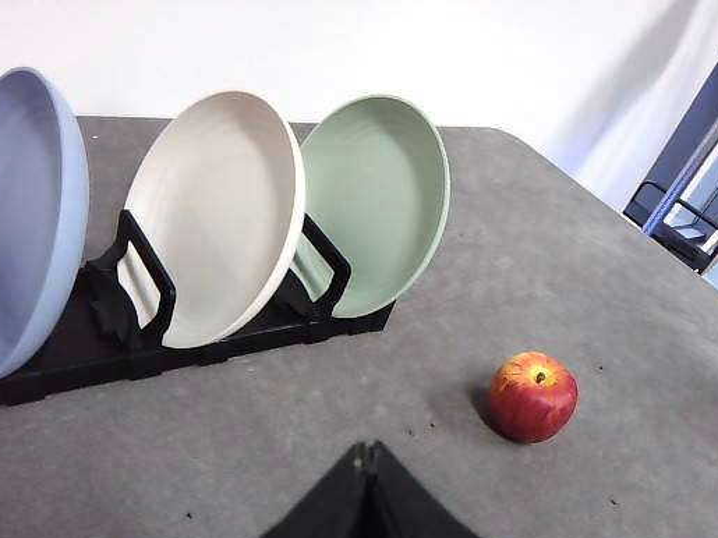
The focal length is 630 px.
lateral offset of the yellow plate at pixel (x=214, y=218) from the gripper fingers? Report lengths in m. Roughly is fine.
Left 0.12m
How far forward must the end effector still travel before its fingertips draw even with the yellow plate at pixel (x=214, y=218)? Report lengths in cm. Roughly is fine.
41cm
